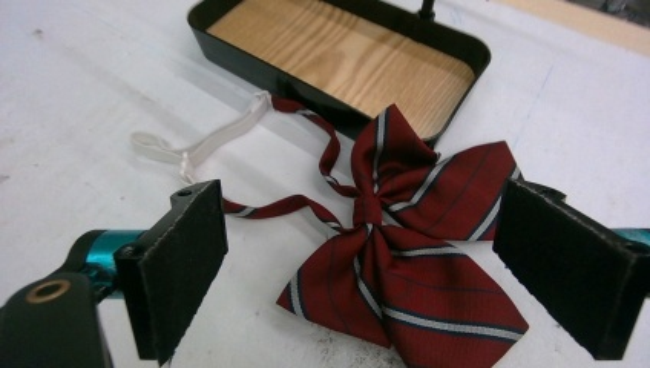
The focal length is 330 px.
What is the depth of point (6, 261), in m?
0.187
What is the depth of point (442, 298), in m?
0.166
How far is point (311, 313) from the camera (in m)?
0.159
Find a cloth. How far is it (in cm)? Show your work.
Pixel: (387, 285)
Opposite edges: (351, 335), (417, 137)
Span in the image = √((417 − 351)² + (335 − 137)²) = 209 px
Real span ≈ 10.7 cm
Distance = focal length × real span / span in the image = 330 × 10.7 / 209 = 16.9 cm
